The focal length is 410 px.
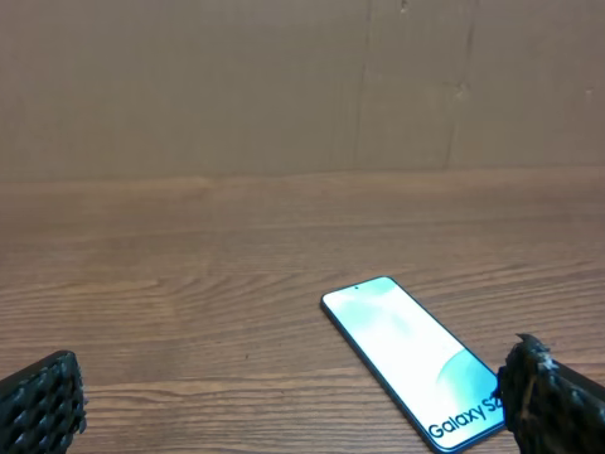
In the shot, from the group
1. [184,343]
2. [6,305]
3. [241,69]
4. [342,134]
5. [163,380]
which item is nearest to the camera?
[163,380]

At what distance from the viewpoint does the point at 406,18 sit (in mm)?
544

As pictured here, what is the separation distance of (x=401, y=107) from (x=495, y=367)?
0.400 metres

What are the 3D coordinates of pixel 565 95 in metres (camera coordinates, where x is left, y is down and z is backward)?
(-0.388, -0.195, -0.619)

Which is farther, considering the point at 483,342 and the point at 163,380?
the point at 483,342

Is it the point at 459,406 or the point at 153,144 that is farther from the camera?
the point at 153,144

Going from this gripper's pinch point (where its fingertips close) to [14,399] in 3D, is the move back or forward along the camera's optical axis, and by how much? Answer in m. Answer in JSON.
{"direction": "back", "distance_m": 0.025}

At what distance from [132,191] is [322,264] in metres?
0.306

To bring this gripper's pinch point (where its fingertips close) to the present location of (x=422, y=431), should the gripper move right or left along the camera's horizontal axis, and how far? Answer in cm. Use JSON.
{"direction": "right", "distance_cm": 8.1}

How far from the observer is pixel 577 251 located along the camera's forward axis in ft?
1.481

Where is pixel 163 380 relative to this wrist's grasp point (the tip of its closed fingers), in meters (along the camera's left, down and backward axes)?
(0.095, 0.077, -0.196)

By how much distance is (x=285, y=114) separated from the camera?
0.584 m

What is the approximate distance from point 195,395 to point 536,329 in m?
0.278

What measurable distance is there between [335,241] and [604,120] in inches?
19.61

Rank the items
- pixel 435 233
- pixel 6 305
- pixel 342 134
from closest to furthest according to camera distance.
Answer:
pixel 6 305 → pixel 435 233 → pixel 342 134

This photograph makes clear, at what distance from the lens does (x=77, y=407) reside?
0.091 meters

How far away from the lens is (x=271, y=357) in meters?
0.313

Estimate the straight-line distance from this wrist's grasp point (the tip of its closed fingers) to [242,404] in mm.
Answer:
205

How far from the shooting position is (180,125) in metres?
0.573

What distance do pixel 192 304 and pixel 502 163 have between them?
53.7 cm

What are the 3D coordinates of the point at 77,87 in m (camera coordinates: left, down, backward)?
(0.303, -0.188, -0.533)

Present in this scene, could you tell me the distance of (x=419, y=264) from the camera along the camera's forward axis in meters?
0.426

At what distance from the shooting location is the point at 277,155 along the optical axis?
611mm

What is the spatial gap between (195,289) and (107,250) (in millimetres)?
127

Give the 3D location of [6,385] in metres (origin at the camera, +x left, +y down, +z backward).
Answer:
(0.054, 0.029, -0.071)

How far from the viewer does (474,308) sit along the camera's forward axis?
368mm

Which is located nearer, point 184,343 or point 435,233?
point 184,343
